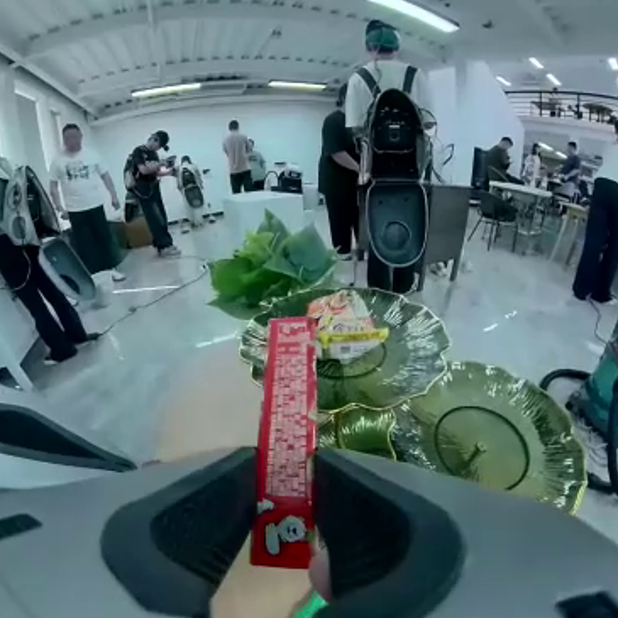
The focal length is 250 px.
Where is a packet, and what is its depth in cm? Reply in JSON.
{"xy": [288, 435], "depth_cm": 11.0}
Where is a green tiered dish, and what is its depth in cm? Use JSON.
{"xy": [420, 351], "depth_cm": 18.0}
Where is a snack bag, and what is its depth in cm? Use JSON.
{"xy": [346, 327], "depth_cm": 18.3}
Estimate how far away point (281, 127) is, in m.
4.445
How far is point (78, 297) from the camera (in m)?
1.297
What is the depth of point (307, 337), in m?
0.132
